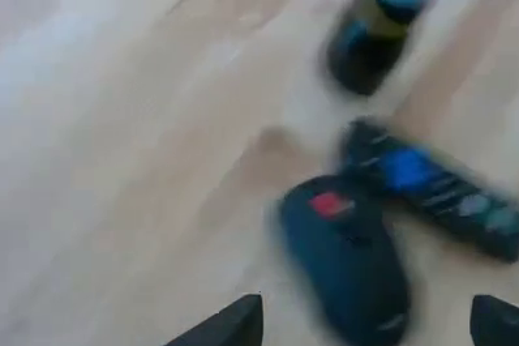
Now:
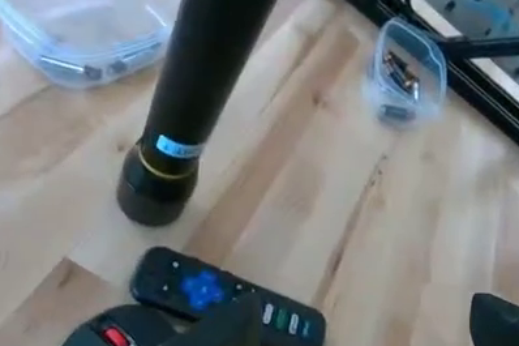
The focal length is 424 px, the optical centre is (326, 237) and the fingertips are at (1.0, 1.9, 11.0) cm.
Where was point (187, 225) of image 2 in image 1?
[394, 94]
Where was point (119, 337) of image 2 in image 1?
[327, 205]
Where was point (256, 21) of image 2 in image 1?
out of view
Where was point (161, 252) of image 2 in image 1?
[367, 126]
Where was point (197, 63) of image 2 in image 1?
out of view
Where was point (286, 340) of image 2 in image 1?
[485, 237]
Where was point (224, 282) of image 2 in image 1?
[428, 164]
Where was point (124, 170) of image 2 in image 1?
[335, 30]
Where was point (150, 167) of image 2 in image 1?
[368, 24]
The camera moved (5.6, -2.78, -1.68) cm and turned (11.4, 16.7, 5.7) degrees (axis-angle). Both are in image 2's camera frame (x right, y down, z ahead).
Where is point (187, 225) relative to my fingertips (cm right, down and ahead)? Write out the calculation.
In image 1: (394, 94)
Lens distortion: small
With the camera's turn undone = (394, 94) rotated by (-11.4, -16.7, -5.7) degrees = (259, 184)
Disparity in x = 259 - 187 = 72 px
Pixels from centre = 259 - 326 = -67 px
Depth = (focal length * move right - pixels from centre * move ahead) / disparity = (424 * 5.6 - (-67) * (-1.68)) / 72 = (2374.4 - 112.56) / 72 = 2261.84 / 72 = 31.4 cm
Right of the camera = (x - centre x) * depth / focal length = (187 - 326) * 31.4 / 424 = -10.3 cm
Down from the camera = (y - centre y) * depth / focal length = (225 - 237) * 31.4 / 424 = -0.9 cm
Offset = (right, down, depth) - fingertips = (-10.3, -0.9, 31.4) - (1.0, 1.9, 11.0) = (-11.3, -2.8, 20.4) cm
Between the fingers? no
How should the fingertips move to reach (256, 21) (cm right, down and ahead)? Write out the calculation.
In image 1: out of view, so can't triangulate
Depth by eye ≈ 17.9 cm
Right of the camera = (x - centre x) * depth / focal length = (256 - 326) * 17.9 / 424 = -3.0 cm
Down from the camera = (y - centre y) * depth / focal length = (21 - 237) * 17.9 / 424 = -9.1 cm
Offset = (right, down, depth) - fingertips = (-3.0, -9.1, 17.9) - (1.0, 1.9, 11.0) = (-4.0, -11.0, 6.9) cm
Between the fingers? no
